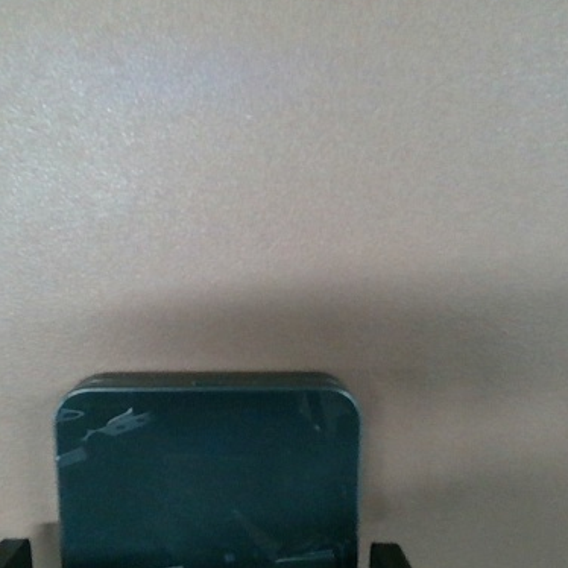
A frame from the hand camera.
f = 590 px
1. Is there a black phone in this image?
yes
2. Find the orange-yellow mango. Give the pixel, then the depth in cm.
orange-yellow mango not visible
